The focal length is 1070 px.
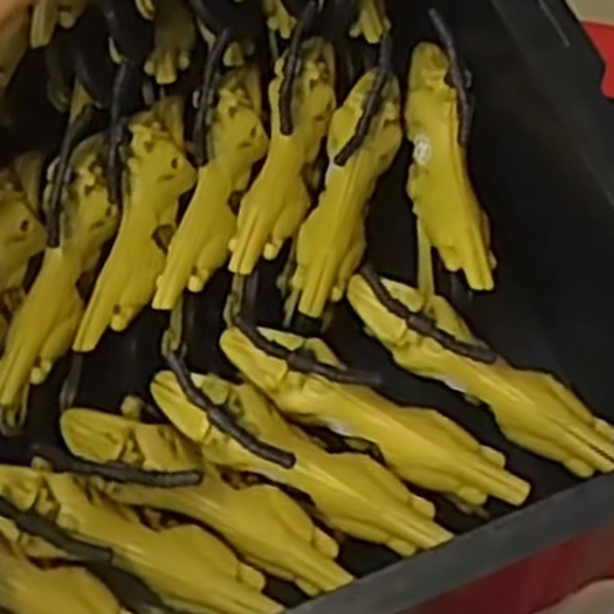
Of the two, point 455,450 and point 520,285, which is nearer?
point 455,450

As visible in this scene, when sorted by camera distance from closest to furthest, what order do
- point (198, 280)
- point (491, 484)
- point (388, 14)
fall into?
point (491, 484) < point (198, 280) < point (388, 14)

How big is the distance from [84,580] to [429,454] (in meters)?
0.108

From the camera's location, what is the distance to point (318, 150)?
39.6cm

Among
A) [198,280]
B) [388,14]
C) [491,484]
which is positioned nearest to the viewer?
[491,484]

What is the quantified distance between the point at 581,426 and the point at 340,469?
0.246 feet

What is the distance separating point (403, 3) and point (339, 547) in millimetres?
203

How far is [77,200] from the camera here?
0.370 meters

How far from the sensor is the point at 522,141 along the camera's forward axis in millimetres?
390

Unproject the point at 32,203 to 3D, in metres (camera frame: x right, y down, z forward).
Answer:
(-0.096, -0.037, 0.380)

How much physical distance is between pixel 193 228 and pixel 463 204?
0.093 m

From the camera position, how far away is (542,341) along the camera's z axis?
40.0 centimetres

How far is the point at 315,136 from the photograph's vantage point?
38.9 centimetres

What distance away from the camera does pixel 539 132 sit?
38.5 cm

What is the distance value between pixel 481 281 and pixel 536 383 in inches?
1.48

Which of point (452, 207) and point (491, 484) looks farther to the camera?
point (452, 207)

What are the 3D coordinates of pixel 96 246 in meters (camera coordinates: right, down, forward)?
(-0.073, -0.022, 0.378)

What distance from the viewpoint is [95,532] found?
1.090ft

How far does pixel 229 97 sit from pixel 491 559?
0.614ft

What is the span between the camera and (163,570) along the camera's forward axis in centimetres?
32.9

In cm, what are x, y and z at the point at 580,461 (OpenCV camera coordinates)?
(8.4, 4.6, 33.3)

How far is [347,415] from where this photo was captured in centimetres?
34.2

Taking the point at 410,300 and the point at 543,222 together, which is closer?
the point at 410,300
